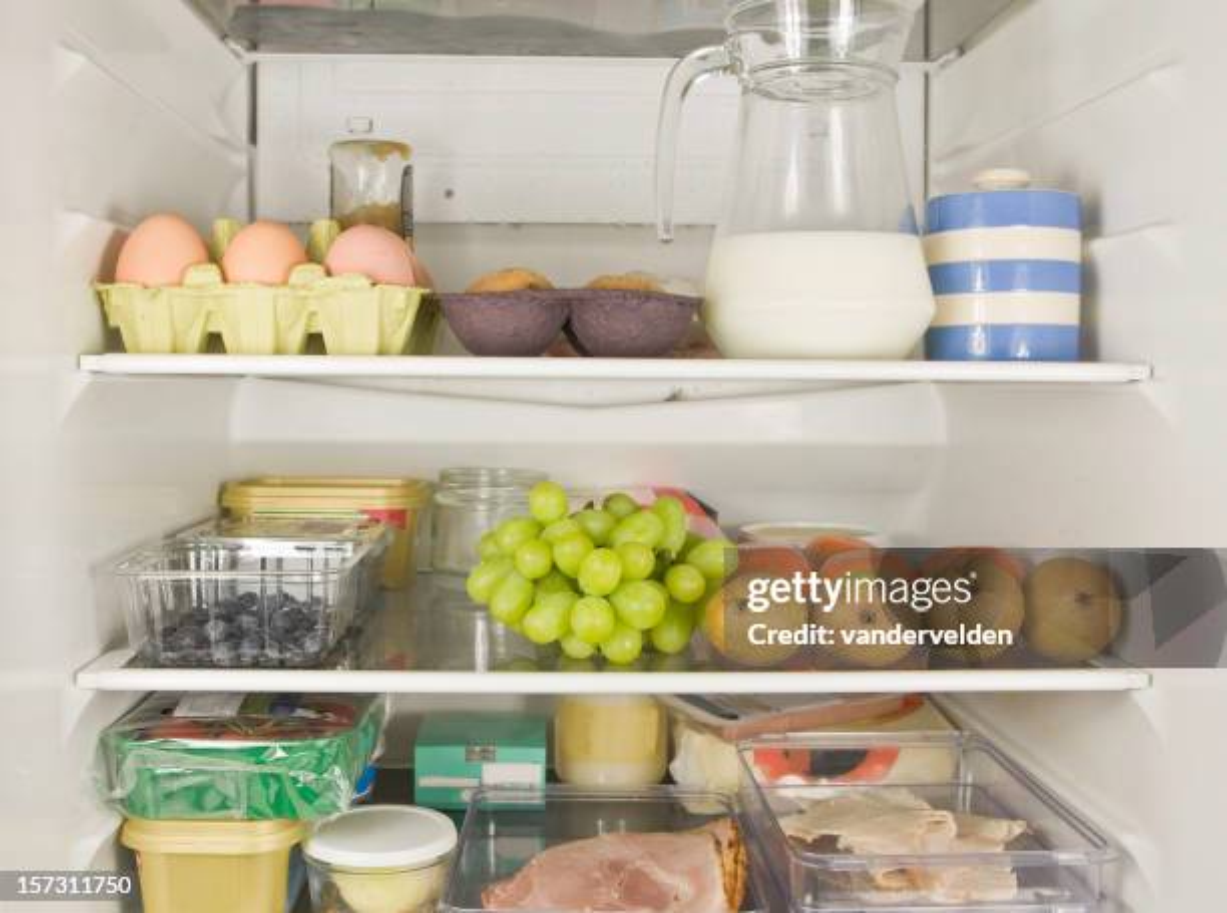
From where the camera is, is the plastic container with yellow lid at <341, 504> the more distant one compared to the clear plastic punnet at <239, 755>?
Yes.
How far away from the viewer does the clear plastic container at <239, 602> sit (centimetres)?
It's roughly 99.5 centimetres from the lens.
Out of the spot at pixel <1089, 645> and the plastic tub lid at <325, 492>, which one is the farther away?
The plastic tub lid at <325, 492>.
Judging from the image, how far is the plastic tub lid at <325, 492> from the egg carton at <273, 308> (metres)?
That's roughly 0.192 metres.
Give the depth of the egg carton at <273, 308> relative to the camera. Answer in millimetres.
Its depth is about 990 millimetres.
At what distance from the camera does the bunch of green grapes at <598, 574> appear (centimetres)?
Maybe 99.3 centimetres.
